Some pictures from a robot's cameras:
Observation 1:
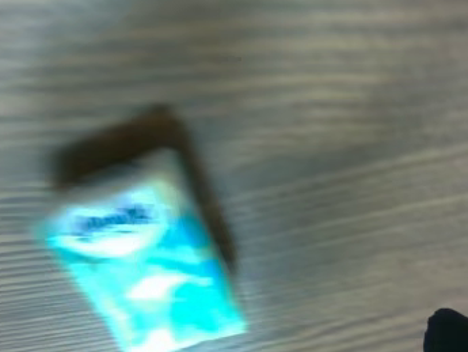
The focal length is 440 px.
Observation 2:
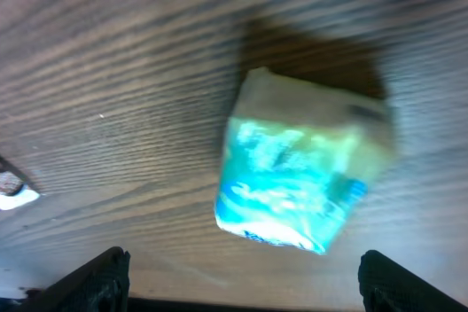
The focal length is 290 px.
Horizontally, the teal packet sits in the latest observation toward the right.
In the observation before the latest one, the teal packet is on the left.
